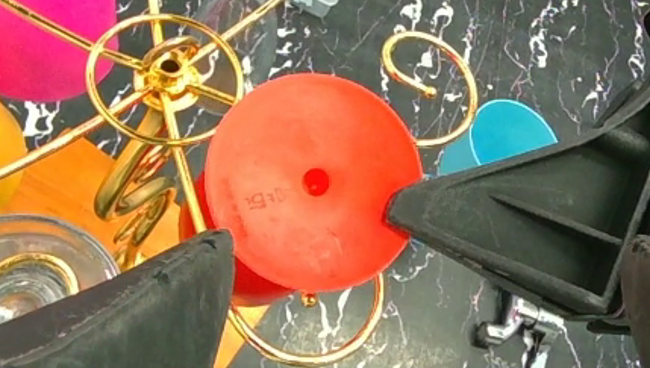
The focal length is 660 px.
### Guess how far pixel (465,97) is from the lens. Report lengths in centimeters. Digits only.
70.6

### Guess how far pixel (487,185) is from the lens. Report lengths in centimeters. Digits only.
22.6

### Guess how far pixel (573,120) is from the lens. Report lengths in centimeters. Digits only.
74.4

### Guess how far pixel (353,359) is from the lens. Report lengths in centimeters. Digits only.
57.6

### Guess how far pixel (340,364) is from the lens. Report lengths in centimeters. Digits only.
57.1

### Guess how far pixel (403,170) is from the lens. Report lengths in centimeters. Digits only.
23.3

